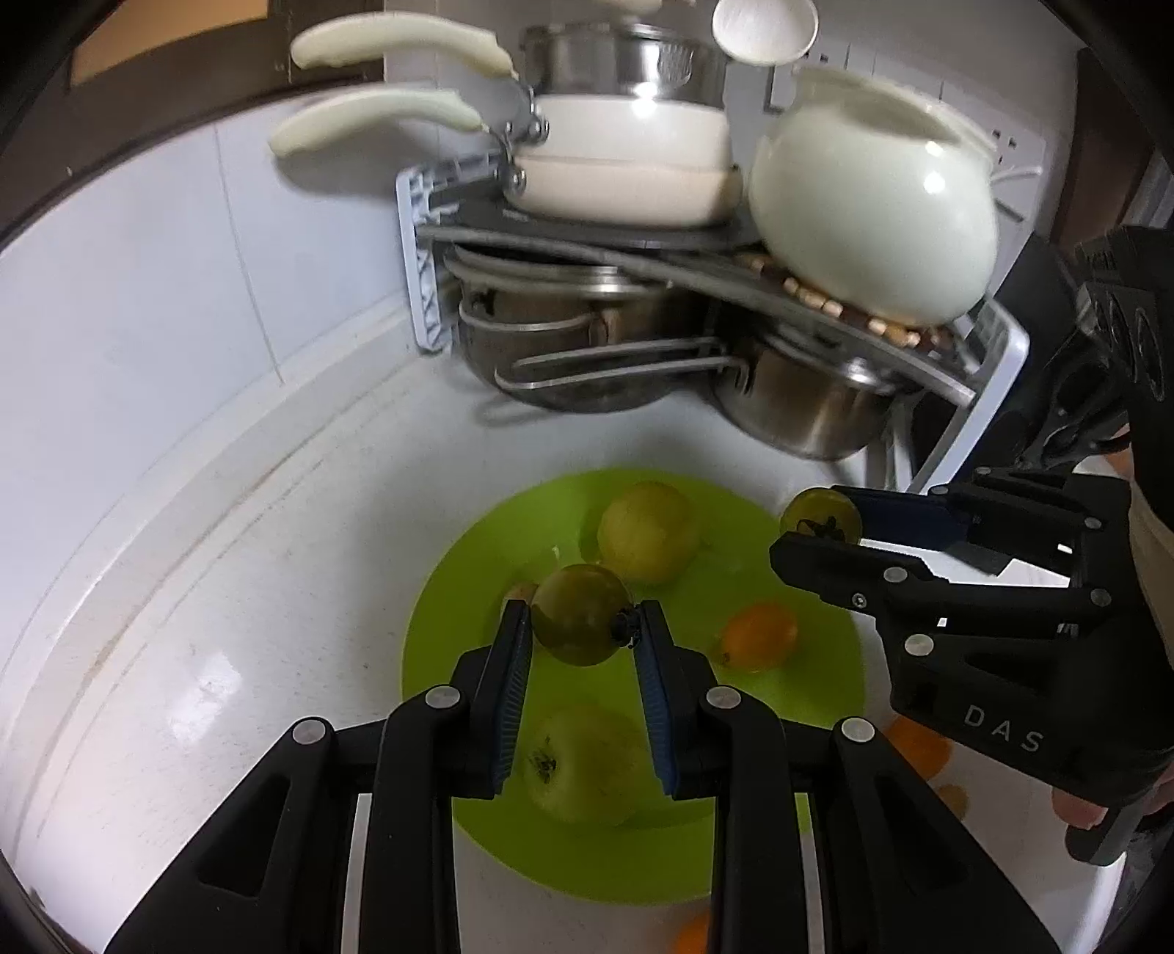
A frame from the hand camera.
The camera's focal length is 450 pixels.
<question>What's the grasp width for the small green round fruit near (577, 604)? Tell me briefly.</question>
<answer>Somewhere near 2.2 centimeters.</answer>
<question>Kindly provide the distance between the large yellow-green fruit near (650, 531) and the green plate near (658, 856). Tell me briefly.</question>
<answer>~14.2 centimeters</answer>
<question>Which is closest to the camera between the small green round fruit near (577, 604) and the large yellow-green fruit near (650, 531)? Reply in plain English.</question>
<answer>The small green round fruit, by the look of it.</answer>
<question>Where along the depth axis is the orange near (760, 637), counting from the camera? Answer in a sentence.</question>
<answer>It's about 18.0 centimeters away.</answer>
